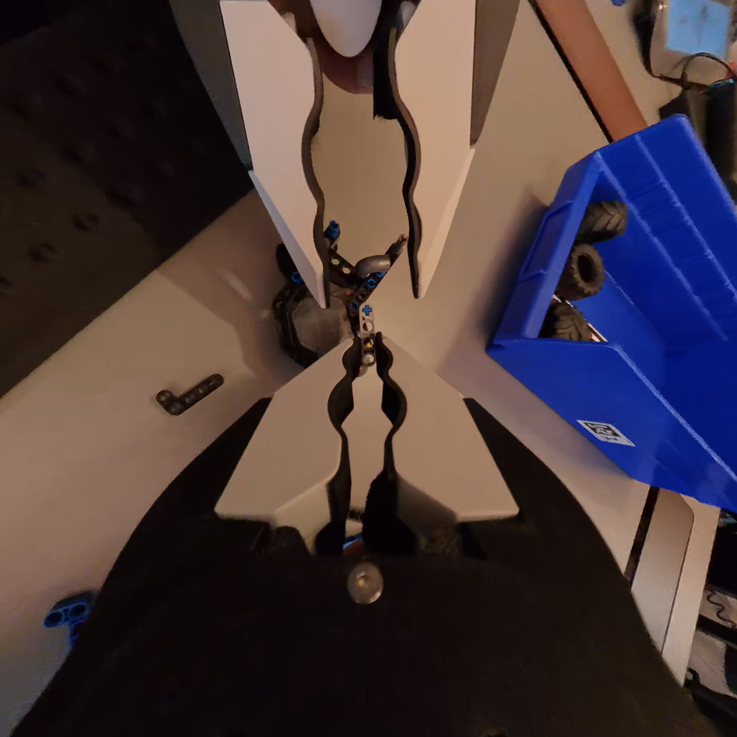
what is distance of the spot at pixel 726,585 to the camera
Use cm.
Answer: Its depth is about 131.7 cm.
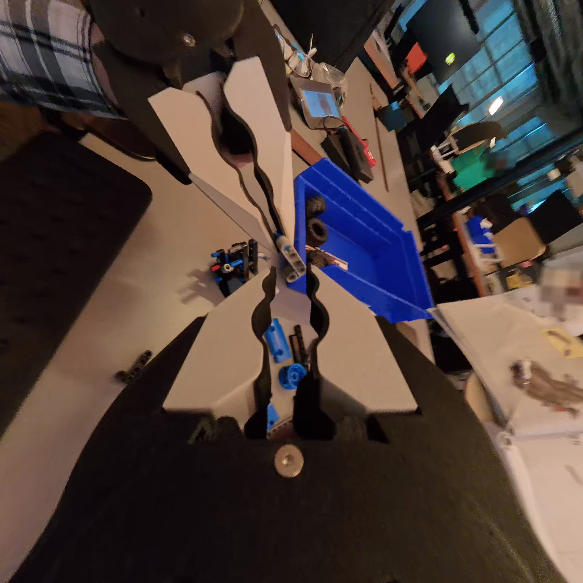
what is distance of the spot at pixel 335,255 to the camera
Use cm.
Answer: Its depth is about 49.8 cm.
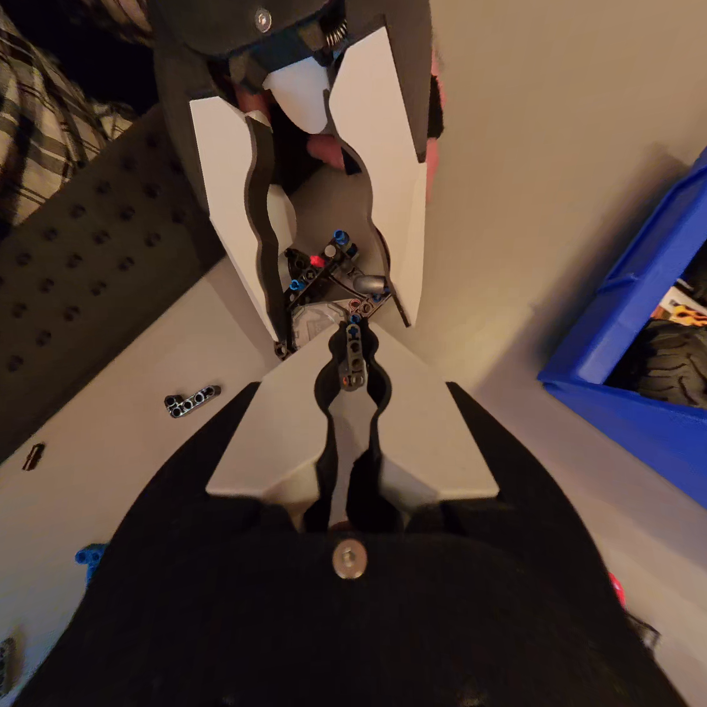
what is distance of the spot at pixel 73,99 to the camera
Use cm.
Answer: Its depth is about 25.1 cm.
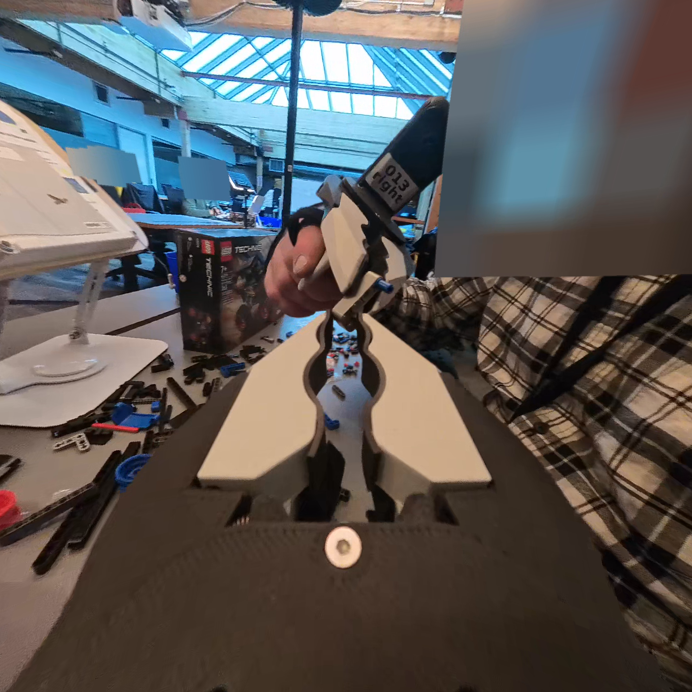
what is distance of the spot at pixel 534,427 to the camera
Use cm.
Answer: Its depth is about 27.8 cm.
